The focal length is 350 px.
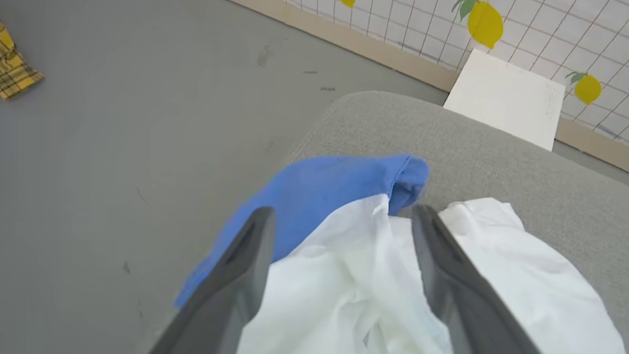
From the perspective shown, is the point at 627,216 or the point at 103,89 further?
the point at 103,89

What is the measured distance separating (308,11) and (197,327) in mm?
996

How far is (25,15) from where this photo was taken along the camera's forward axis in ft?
3.42

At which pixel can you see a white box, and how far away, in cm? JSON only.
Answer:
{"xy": [503, 96], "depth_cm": 70.0}

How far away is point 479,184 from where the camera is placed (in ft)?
1.02

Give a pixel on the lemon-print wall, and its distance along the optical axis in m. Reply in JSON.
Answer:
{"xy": [585, 8], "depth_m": 0.611}

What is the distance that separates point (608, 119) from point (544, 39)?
241 mm

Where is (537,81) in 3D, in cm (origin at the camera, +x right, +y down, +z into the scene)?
(48.9, -21.0, 73.3)

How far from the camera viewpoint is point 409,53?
34.44 inches

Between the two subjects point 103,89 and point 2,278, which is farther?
point 103,89

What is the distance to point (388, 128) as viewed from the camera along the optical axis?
0.36m

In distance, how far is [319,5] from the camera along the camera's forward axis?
35.98 inches

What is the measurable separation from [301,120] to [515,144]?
547mm

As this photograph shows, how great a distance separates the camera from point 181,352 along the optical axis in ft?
0.21

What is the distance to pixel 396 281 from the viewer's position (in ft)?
0.55

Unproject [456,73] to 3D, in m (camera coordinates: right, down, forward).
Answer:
(0.352, -0.256, 0.843)

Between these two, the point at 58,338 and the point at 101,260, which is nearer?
the point at 58,338

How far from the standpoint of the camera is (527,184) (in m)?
0.31

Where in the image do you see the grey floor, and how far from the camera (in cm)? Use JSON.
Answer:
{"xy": [91, 92], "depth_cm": 87.5}

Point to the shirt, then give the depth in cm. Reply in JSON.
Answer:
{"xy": [344, 318], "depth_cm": 18.1}

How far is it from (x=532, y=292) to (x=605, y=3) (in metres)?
0.68
